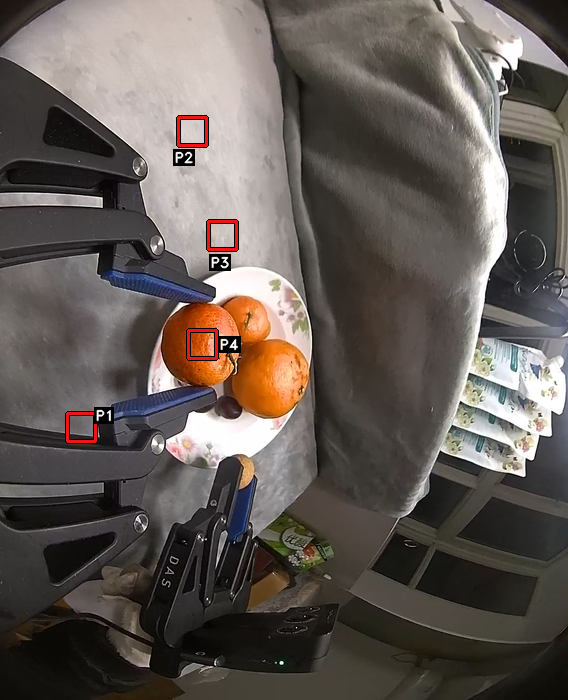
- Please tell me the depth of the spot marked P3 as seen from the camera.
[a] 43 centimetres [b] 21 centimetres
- b
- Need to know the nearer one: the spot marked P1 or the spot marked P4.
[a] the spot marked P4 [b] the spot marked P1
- a
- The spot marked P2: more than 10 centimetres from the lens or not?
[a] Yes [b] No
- a
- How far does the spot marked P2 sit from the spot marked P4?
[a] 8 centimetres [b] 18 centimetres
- b
